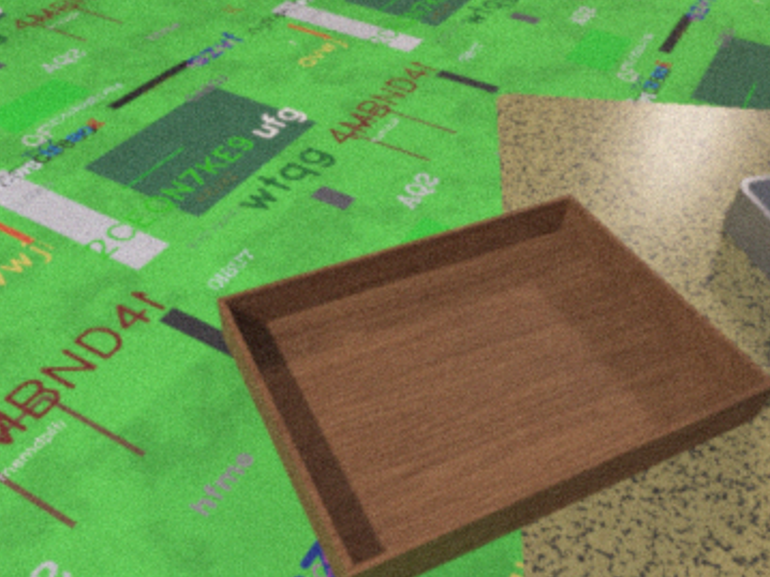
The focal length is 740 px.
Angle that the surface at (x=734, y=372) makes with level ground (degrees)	90
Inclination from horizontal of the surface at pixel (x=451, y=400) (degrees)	0
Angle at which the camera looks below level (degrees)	43
